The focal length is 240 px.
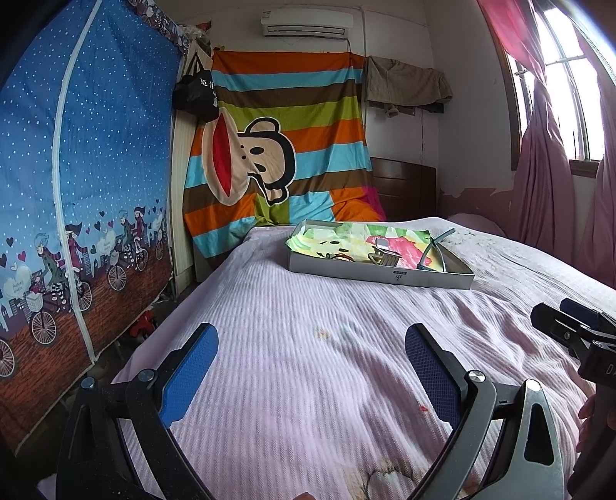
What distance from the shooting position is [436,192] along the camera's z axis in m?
1.797

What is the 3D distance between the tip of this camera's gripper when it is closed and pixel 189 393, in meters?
0.076

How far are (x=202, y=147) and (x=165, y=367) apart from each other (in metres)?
1.541

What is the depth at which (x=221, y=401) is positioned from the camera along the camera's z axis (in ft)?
0.422

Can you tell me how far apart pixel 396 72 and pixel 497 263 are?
1.871m

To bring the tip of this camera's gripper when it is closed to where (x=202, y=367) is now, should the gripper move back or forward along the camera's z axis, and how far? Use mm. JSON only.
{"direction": "back", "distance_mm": 38}

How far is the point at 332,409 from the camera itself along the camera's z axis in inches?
5.54

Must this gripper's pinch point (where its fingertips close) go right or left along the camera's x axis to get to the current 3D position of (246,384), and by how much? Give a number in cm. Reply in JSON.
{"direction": "left", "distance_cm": 4.4}

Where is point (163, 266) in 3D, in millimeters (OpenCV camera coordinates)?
(-723, 38, 1016)

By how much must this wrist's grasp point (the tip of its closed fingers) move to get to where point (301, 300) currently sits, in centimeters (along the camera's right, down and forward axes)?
(-0.9, 1.4, 14.5)

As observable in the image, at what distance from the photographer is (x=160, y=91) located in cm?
71.8

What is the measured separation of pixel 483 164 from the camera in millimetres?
1211

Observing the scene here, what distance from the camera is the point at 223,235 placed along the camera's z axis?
51.66 inches

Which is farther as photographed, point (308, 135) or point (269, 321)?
point (308, 135)

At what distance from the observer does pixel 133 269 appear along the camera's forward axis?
28.40 inches

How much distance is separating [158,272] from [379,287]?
1022 mm

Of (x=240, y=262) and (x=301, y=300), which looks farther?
(x=240, y=262)

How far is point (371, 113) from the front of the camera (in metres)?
1.640

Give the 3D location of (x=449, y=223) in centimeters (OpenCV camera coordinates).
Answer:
(46.1, -11.7, 67.4)

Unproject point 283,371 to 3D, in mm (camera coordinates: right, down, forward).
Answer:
(-20, 87, 168)

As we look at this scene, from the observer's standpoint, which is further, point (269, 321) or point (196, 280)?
point (196, 280)

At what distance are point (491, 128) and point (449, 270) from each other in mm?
1430

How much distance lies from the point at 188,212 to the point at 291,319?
1.319 meters

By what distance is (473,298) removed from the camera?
319mm

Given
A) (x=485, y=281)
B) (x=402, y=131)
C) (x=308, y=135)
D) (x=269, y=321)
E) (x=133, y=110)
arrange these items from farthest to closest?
(x=402, y=131)
(x=308, y=135)
(x=133, y=110)
(x=485, y=281)
(x=269, y=321)

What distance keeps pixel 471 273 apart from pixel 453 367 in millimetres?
393

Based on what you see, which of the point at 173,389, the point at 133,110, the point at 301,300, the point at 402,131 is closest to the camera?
the point at 173,389
